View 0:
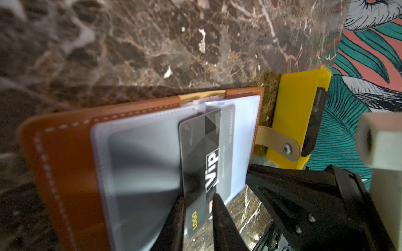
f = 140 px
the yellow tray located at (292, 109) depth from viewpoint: 0.173 meters
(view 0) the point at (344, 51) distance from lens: 0.500 meters
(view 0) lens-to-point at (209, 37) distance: 0.091 meters
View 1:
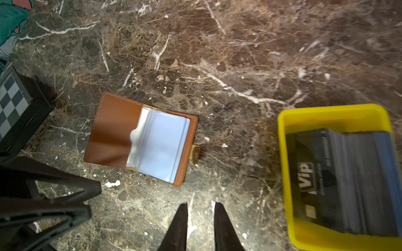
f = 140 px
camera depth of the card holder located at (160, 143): 0.227 meters
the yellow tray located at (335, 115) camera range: 0.151 meters
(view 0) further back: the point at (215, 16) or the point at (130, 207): the point at (215, 16)
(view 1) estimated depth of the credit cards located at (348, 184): 0.131 meters
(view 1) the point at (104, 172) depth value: 0.255 meters
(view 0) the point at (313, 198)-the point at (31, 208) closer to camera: the point at (31, 208)
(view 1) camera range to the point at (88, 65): 0.311 meters
